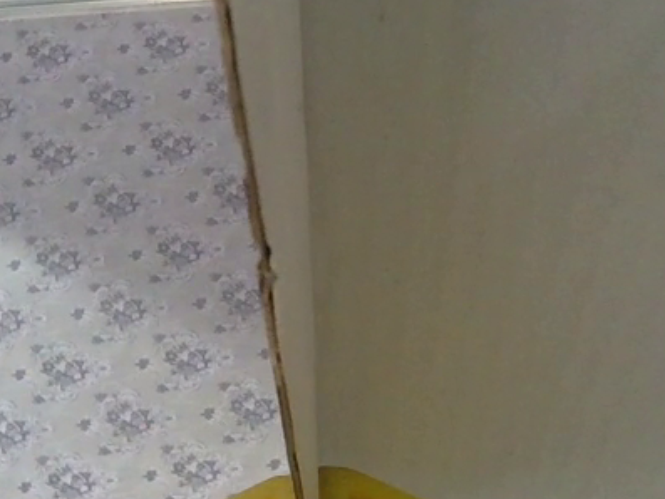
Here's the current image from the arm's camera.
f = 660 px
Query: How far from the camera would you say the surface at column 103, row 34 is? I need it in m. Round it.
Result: The camera depth at the surface at column 103, row 34 is 0.72 meters.
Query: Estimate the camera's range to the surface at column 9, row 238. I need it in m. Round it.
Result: The range from the camera to the surface at column 9, row 238 is 0.69 meters.
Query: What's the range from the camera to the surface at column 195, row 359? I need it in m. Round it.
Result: The photo places the surface at column 195, row 359 at a depth of 0.69 meters.
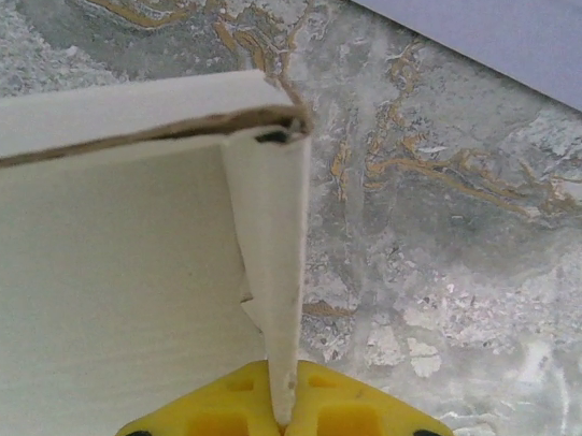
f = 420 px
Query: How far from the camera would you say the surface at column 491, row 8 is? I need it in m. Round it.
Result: The camera depth at the surface at column 491, row 8 is 0.15 meters.
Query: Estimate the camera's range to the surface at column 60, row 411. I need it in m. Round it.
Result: The range from the camera to the surface at column 60, row 411 is 0.13 meters.
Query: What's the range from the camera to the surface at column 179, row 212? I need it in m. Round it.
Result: The photo places the surface at column 179, row 212 at a depth of 0.11 meters.
